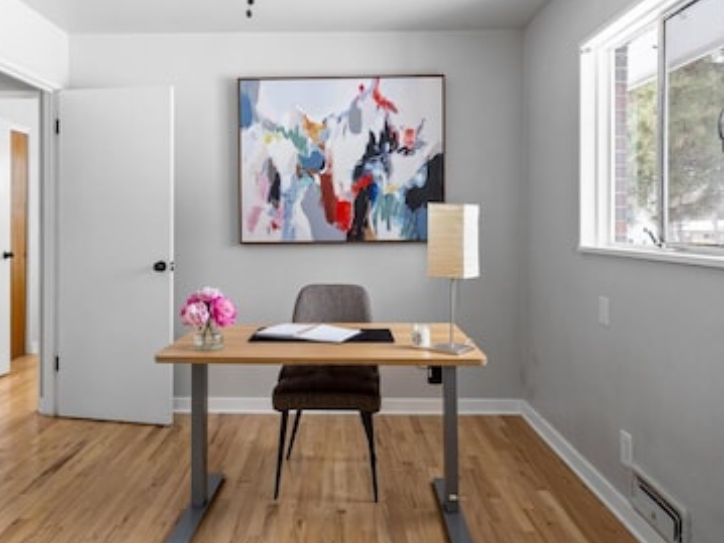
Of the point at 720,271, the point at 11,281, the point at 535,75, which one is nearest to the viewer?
the point at 720,271

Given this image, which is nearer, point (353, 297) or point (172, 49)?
point (353, 297)

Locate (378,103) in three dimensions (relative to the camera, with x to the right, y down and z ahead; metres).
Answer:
(0.10, -1.06, 3.80)

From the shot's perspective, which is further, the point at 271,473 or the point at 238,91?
the point at 238,91

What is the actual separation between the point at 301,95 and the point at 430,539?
2.57m

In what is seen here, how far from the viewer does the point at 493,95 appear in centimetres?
389

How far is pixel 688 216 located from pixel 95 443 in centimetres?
309

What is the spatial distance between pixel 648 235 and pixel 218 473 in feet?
7.27

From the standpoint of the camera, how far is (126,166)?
3.60 meters

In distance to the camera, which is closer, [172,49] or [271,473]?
[271,473]

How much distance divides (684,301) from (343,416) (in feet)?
7.41

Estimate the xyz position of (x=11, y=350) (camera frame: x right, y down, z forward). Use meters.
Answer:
(-2.99, 0.66, 5.16)

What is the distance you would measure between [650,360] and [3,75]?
143 inches

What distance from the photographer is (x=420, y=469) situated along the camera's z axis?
3120 millimetres

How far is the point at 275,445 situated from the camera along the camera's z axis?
3427 mm

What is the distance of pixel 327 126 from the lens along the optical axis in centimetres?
379

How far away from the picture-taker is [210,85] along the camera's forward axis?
12.5 feet

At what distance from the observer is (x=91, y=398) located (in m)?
3.73

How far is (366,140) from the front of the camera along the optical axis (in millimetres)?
3808

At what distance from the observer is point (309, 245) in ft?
12.8

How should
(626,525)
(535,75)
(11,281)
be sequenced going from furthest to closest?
(11,281)
(535,75)
(626,525)

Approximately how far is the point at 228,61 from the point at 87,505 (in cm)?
262

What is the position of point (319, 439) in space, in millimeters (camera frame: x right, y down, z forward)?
(-246, 923, 3545)
